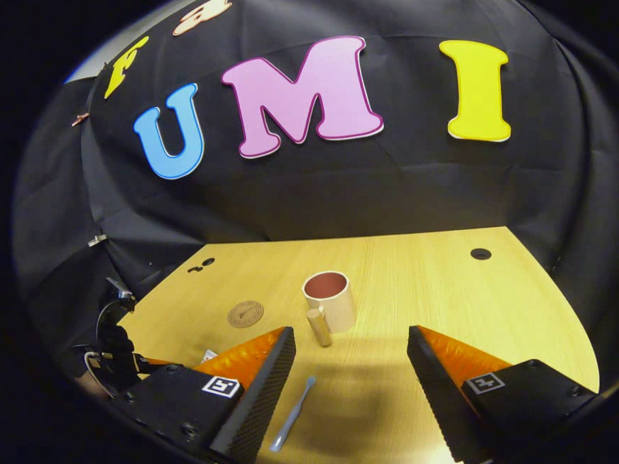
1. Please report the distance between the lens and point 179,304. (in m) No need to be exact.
about 0.53 m
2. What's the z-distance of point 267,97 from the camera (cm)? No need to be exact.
about 44 cm
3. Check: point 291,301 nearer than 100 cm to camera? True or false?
true
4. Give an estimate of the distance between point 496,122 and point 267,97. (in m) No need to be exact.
about 0.54 m
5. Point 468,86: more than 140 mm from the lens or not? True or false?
true
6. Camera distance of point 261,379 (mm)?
about 84 mm
